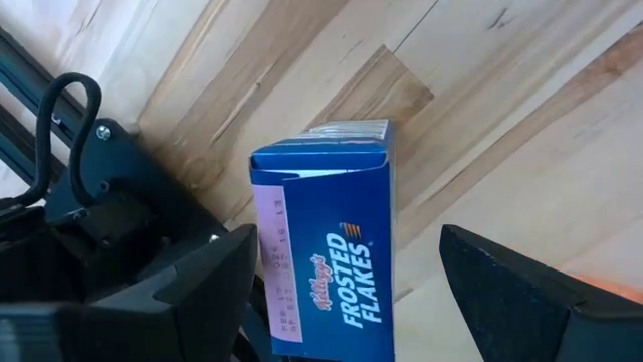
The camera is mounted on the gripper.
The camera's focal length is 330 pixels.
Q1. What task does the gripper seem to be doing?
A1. It seems to be reaching to pick up a small box of Frosted Flakes.

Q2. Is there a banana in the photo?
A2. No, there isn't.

Q3. How far is pixel (x=61, y=214) from where the picture was taken? Give it in centimetres.
A3. 24.1 centimetres

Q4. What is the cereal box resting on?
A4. A wooden surface

Q5. More than 20 centimetres between the camera and the blue cereal box seen at (x=332, y=250)? Write 1 for yes and 0 for no.
A5. 0

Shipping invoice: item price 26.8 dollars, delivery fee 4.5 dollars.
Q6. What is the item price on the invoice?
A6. The item price is 26.8 dollars.

Q7. From where the camera stands, is pixel (x=128, y=129) or pixel (x=369, y=100) closer?
A7. pixel (x=369, y=100)

Q8. camera to pixel (x=417, y=190) distance pls
Give it in centimetres.
A8. 21.1 centimetres

